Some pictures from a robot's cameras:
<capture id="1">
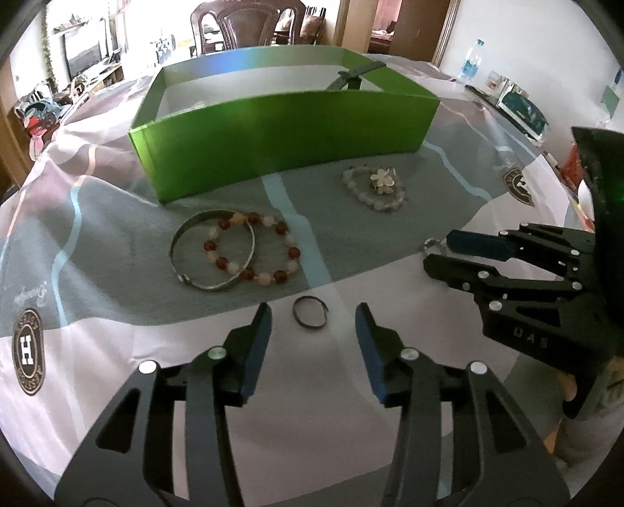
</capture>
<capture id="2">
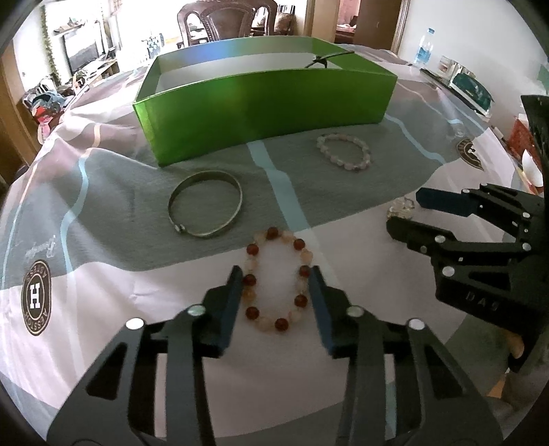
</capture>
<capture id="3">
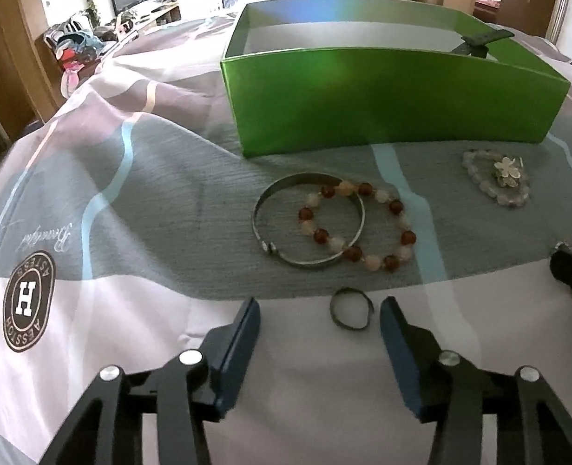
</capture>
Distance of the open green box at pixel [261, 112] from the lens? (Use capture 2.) 17.0 centimetres
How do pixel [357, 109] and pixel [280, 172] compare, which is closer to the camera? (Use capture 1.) pixel [357, 109]
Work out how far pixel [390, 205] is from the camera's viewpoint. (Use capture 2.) 16.4 centimetres
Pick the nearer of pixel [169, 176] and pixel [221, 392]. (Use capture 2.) pixel [221, 392]
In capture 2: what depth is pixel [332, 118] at 20.4 centimetres
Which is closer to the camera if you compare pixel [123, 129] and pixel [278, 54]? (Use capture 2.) pixel [123, 129]
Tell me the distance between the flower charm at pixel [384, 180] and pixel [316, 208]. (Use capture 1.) 6.6 centimetres
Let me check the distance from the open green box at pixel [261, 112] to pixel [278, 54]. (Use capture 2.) 22.2 centimetres
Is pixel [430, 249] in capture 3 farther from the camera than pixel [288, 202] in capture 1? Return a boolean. false
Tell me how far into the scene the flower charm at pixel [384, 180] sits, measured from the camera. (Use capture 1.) 19.1 centimetres
